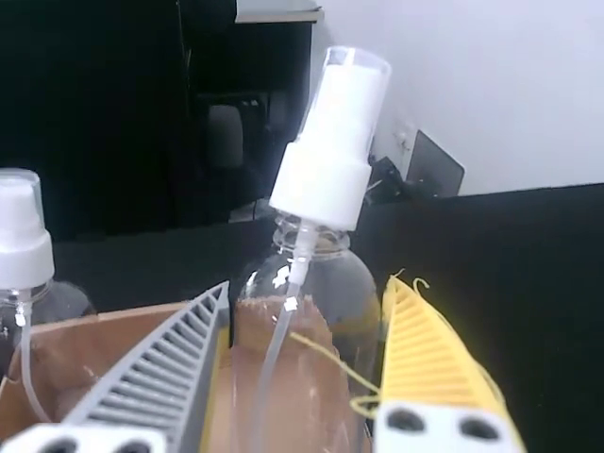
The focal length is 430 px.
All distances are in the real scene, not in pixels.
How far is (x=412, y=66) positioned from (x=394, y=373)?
140.2cm

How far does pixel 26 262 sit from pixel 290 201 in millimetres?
112

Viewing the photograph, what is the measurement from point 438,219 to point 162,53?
0.362 meters

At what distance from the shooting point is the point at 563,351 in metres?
0.288

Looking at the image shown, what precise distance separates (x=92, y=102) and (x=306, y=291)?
1.572ft

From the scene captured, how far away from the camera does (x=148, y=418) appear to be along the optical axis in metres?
0.082

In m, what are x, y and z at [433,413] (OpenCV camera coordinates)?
(0.027, 0.036, 0.080)

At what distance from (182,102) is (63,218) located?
216 mm

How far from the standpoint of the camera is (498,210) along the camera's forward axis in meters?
0.431

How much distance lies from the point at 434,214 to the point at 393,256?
0.277 feet

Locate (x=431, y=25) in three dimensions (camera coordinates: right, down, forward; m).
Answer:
(0.399, -0.554, 1.215)

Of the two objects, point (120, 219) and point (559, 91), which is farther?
point (559, 91)

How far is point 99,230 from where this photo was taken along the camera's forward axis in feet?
1.925

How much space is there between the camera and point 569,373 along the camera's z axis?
27.4 cm

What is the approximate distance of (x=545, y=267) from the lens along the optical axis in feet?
1.181

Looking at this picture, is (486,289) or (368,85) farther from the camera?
(486,289)

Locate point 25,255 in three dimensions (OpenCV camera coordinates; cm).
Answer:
(-10.0, 1.3, 16.1)

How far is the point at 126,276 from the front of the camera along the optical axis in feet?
1.126

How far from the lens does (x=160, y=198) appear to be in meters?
0.598

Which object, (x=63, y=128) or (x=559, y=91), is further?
(x=559, y=91)

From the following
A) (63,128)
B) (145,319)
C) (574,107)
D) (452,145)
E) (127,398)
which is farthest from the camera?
(452,145)

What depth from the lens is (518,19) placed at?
2.973 feet

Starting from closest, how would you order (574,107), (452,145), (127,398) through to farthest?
(127,398), (574,107), (452,145)
